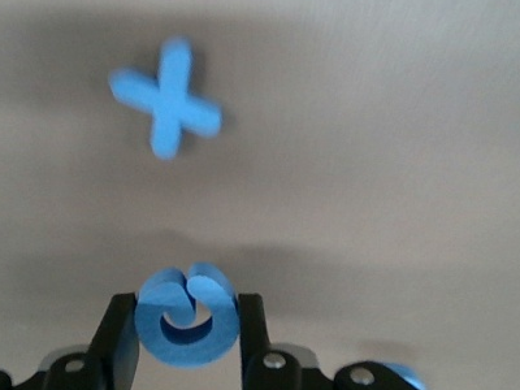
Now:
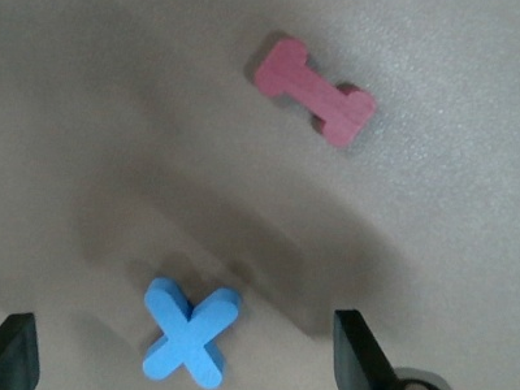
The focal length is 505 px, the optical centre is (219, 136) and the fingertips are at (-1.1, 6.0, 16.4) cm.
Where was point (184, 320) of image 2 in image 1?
[156, 92]
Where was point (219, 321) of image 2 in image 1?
[180, 68]
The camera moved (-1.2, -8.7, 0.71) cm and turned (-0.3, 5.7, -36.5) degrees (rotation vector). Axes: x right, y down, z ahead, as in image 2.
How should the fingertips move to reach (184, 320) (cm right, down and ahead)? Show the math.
Match in image 1: (156, 92)
Lens distortion: small
Without the rotation = (156, 92) rotated by (0.3, -5.7, 36.5) degrees = (148, 44)
Parallax in y = 44 - 320 = -276 px
Pixels from centre = 44 - 136 = -92 px
Depth = (focal length × move down - pixels from centre × move ahead) / parallax = (505 × (-8.7) - (-92) × 0.71) / (-276) = (-4393.5 - (-65.32)) / (-276) = -4328.18 / (-276) = 15.7 cm
Right of the camera = (x - centre x) × depth / focal length = (184 - 219) × 15.7 / 505 = -1.1 cm
Down from the camera = (y - centre y) × depth / focal length = (320 - 136) × 15.7 / 505 = 5.7 cm
From the fingertips = (right, down, depth) - fingertips = (-1.1, 5.7, 15.7) - (-1.1, 6.0, 16.4) = (0.0, -0.3, -0.7) cm
Between the fingers? yes
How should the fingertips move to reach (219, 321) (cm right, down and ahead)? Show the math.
Match in image 1: (180, 68)
Lens distortion: small
Without the rotation = (180, 68) rotated by (0.3, -5.7, 36.5) degrees = (182, 39)
Parallax in y = 39 - 321 = -282 px
Pixels from centre = 39 - 136 = -97 px
Depth = (focal length × move down - pixels from centre × move ahead) / parallax = (505 × (-8.7) - (-97) × 0.71) / (-282) = (-4393.5 - (-68.87)) / (-282) = -4324.63 / (-282) = 15.3 cm
Right of the camera = (x - centre x) × depth / focal length = (219 - 219) × 15.3 / 505 = 0.0 cm
Down from the camera = (y - centre y) × depth / focal length = (321 - 136) × 15.3 / 505 = 5.6 cm
From the fingertips = (right, down, depth) - fingertips = (0.0, 5.6, 15.3) - (-1.1, 6.0, 16.4) = (1.1, -0.4, -1.1) cm
Between the fingers? yes
